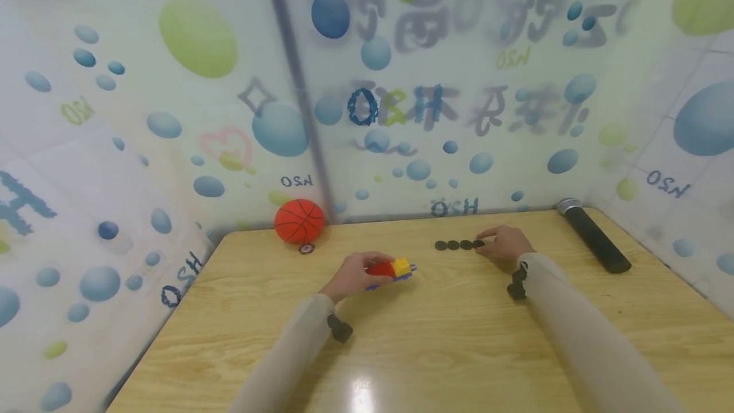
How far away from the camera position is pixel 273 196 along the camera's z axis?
711 millimetres

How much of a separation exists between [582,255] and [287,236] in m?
0.653

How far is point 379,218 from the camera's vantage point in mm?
754

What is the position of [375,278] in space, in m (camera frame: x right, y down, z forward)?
(0.005, 0.148, 0.496)

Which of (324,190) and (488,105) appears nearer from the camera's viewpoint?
(488,105)

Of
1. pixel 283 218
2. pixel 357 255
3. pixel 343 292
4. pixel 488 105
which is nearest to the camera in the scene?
pixel 343 292

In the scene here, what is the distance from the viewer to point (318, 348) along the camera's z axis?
16.21 inches

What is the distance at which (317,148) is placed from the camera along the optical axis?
61.3 cm

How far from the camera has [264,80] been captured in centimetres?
51.5

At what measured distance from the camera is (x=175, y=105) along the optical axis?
0.540 m

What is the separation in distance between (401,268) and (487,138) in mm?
378

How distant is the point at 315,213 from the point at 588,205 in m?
0.692

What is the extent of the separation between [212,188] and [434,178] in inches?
21.49

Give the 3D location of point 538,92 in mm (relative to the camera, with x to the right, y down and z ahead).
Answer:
(343, -260, 562)

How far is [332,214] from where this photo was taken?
2.389ft

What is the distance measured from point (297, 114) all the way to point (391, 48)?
0.228 meters

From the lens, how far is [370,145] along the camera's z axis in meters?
0.639

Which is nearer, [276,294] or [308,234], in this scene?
[276,294]

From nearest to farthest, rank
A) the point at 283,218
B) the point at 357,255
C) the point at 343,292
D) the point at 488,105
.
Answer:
the point at 343,292 → the point at 357,255 → the point at 488,105 → the point at 283,218

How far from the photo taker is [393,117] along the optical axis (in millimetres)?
592

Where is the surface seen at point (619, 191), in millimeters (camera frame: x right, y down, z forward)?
(573, -38, 633)

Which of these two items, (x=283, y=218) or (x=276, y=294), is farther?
(x=283, y=218)

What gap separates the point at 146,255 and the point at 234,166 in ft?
0.868
